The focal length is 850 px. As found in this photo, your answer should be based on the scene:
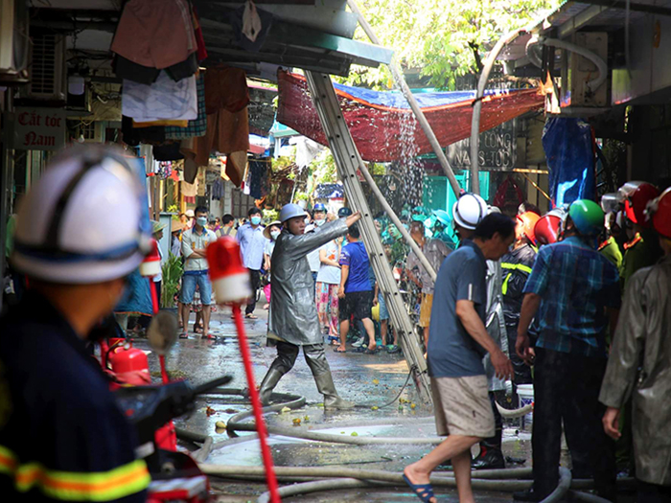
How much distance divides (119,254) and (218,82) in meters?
8.81

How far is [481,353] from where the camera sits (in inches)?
230

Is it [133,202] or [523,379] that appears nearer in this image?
[133,202]

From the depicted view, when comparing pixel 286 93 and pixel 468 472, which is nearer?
pixel 468 472

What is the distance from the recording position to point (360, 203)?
32.1 ft

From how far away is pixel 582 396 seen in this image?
6131 millimetres

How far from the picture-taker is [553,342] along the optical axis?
20.2ft

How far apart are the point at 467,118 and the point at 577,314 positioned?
7836 millimetres

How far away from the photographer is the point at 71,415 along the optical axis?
5.16ft

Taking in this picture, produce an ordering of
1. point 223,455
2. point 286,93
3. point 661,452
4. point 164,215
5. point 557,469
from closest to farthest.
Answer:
point 661,452 < point 557,469 < point 223,455 < point 286,93 < point 164,215

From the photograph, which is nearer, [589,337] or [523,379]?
[589,337]

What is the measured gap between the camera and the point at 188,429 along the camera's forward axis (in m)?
8.44

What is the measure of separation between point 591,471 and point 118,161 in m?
5.24

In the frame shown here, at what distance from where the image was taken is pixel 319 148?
20019 millimetres

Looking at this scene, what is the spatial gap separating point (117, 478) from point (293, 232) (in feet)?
28.4

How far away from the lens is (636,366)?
5228 millimetres

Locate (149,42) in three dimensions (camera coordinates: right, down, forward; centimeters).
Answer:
(-160, -179, 728)

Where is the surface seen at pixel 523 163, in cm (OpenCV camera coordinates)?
(400, -187, 1800)

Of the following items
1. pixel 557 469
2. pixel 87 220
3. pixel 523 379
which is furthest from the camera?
pixel 523 379

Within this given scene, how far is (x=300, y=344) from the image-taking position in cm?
995

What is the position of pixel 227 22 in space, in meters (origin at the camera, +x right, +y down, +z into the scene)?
(-1.15, -2.44, 9.04)

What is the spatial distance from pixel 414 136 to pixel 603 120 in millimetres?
4695

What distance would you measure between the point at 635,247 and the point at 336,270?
10008mm
